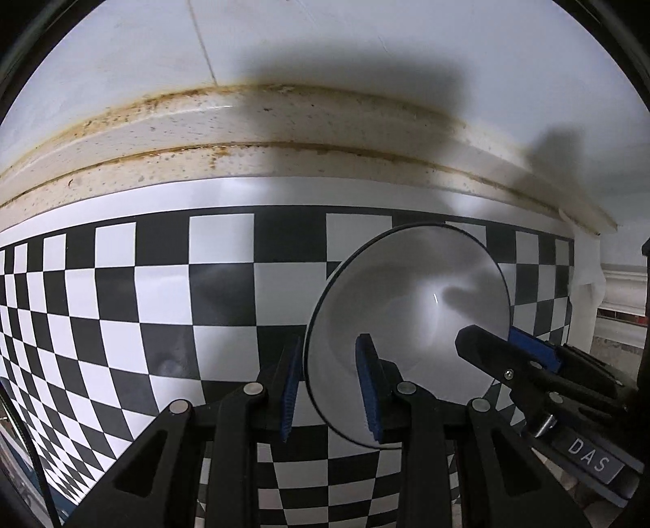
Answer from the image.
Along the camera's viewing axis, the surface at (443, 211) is 0.177 metres out.
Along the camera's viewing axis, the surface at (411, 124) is 0.148 metres out.
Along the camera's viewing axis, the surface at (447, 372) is 0.165 metres out.
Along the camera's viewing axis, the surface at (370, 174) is 0.170 metres out.
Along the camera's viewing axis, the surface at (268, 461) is 0.165 metres out.
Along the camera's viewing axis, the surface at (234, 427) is 0.058 metres out.
